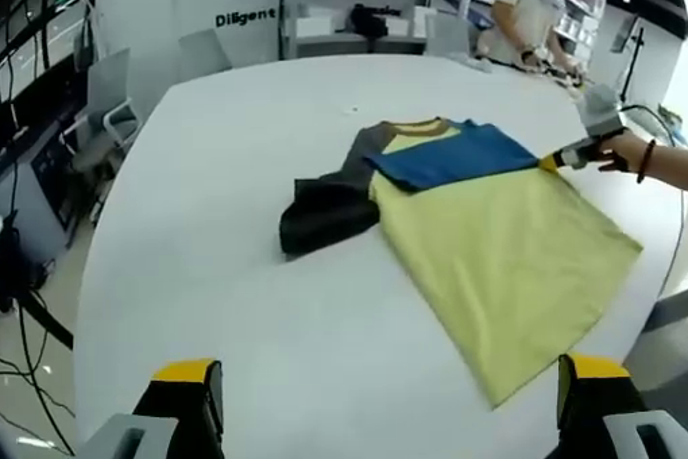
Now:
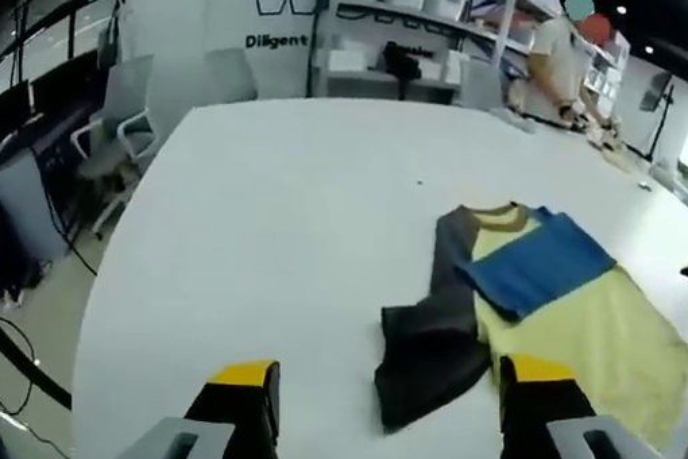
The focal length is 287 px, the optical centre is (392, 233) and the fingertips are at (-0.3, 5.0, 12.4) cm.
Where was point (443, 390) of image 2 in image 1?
[331, 227]
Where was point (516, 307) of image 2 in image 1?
[414, 182]
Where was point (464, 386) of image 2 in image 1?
[353, 229]
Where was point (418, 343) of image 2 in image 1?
[315, 196]
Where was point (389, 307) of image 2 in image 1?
[300, 179]
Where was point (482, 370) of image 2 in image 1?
[370, 220]
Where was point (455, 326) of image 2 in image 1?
[346, 183]
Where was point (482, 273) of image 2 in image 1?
[387, 160]
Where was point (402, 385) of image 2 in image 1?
[299, 222]
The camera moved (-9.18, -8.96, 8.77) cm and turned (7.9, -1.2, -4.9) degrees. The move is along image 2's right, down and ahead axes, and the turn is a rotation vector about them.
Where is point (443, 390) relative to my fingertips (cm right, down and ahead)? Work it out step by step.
Match in image 1: (331, 227)
Lens distortion: too large to triangulate
Estimated depth: about 18.6 cm
Right of the camera: about 3.7 cm
Down from the camera: about 11.6 cm
Offset = (right, down, depth) - fingertips = (3.7, 11.6, 18.6) - (-0.3, 5.0, 12.4) = (4.0, 6.6, 6.2) cm
Between the fingers? no
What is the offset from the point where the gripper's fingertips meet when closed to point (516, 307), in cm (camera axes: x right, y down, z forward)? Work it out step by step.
Match in image 1: (414, 182)
Lens distortion: too large to triangulate
Estimated depth: about 27.4 cm
Right of the camera: about 12.9 cm
Down from the camera: about 7.7 cm
Offset = (right, down, depth) - fingertips = (12.9, 7.7, 27.4) - (-0.3, 5.0, 12.4) = (13.2, 2.7, 15.0) cm
Between the fingers? no
